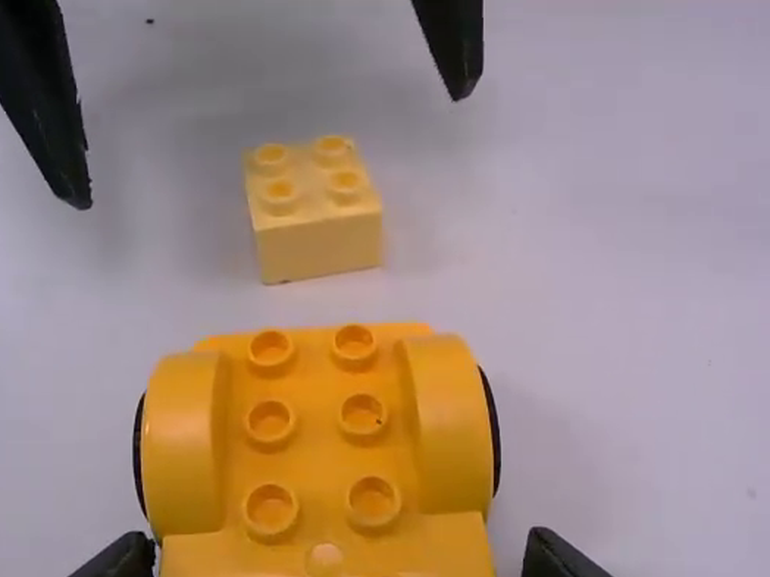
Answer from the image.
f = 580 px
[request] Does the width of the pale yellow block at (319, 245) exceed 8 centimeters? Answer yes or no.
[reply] no
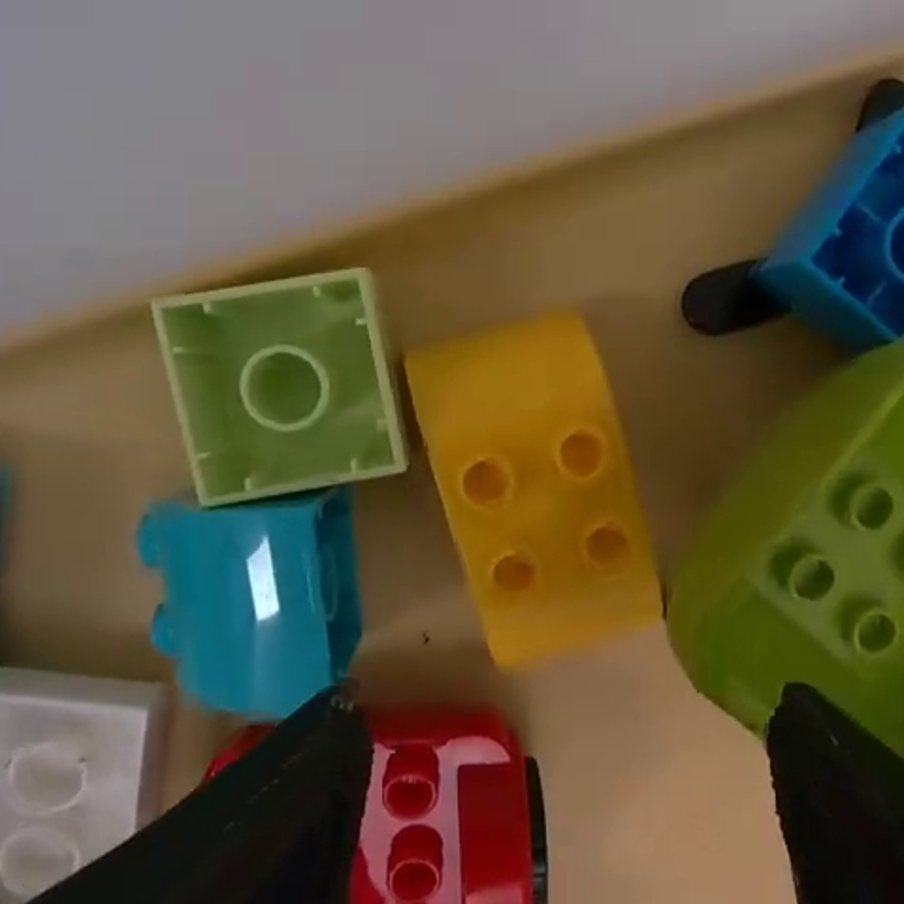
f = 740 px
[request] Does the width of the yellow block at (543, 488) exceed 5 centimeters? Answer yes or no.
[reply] no
